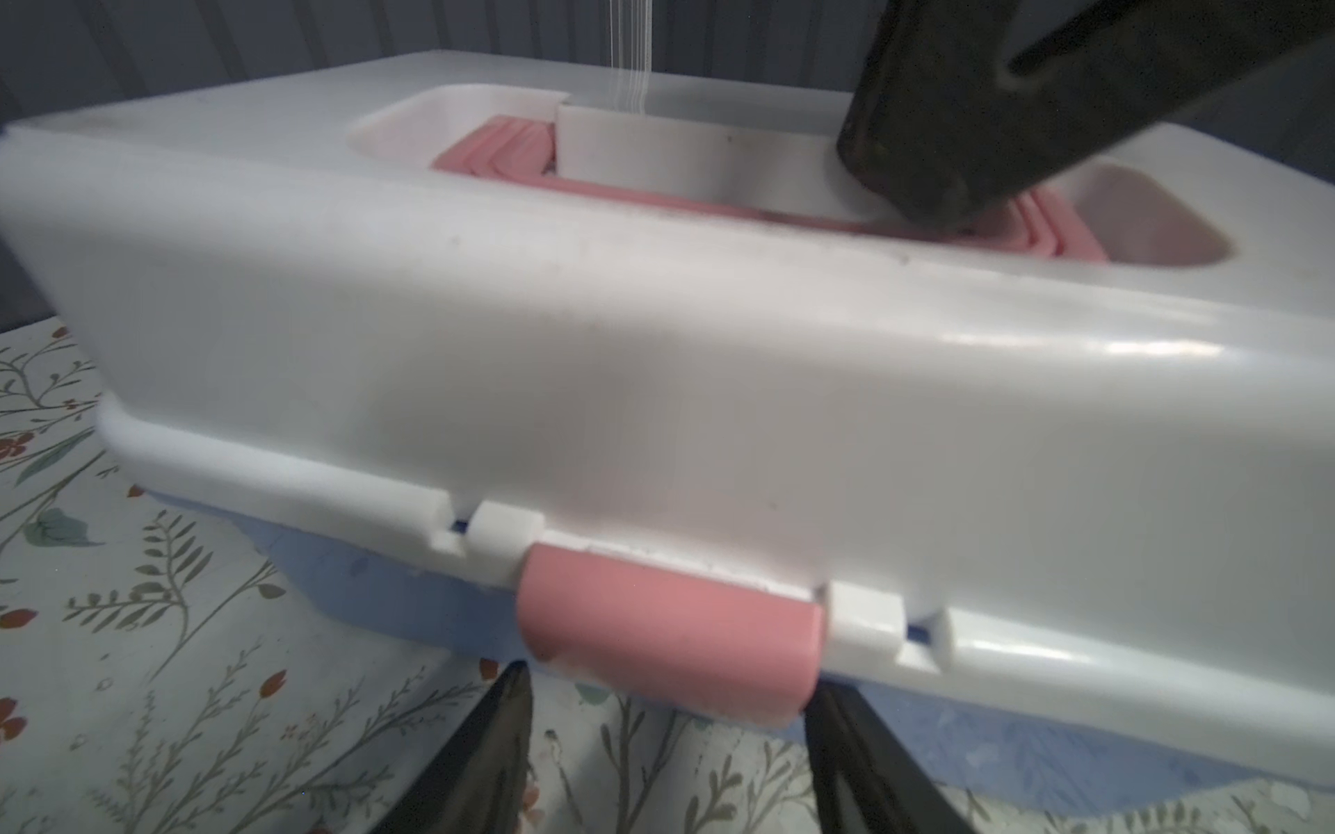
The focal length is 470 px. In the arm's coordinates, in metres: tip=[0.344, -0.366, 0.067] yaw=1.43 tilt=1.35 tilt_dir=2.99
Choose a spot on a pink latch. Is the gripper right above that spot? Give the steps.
Pink latch: pixel (672, 643)
Where the gripper would land: (664, 688)
Offset right in the image: about 0.000 m
Offset up in the image: about -0.006 m (as if seen from straight overhead; perspective puts the point's pixel above the landing spot)
Image right, in the arm's axes = (cos(yaw), sin(yaw)) = (cos(1.43), sin(1.43)) = (0.140, 0.990)
Image up, in the arm's axes = (-sin(yaw), cos(yaw)) = (-0.990, 0.140)
Move = offset right * image right + offset up * image up = 0.000 * (0.140, 0.990) + (-0.006) * (-0.990, 0.140) = (0.006, -0.001) m
Target = tip + move = (0.344, -0.366) + (0.006, -0.001) = (0.350, -0.367) m
Distance to move = sqrt(0.006^2 + (-0.001)^2) = 0.006 m
Lined up (within 0.02 m)? 0.006 < 0.02, so yes
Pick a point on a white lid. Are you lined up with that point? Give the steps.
White lid: pixel (650, 361)
Where the gripper would land: (664, 688)
Offset right in the image: about -0.004 m
Offset up in the image: about 0.011 m
Image right, in the arm's axes = (cos(yaw), sin(yaw)) = (cos(1.43), sin(1.43)) = (0.140, 0.990)
Image up, in the arm's axes = (-sin(yaw), cos(yaw)) = (-0.990, 0.140)
Move = offset right * image right + offset up * image up = -0.004 * (0.140, 0.990) + 0.011 * (-0.990, 0.140) = (-0.011, -0.002) m
Target = tip + move = (0.344, -0.366) + (-0.011, -0.002) = (0.333, -0.368) m
Distance to move = sqrt((-0.011)^2 + (-0.002)^2) = 0.011 m
Lined up (within 0.02 m)? 0.011 < 0.02, so yes
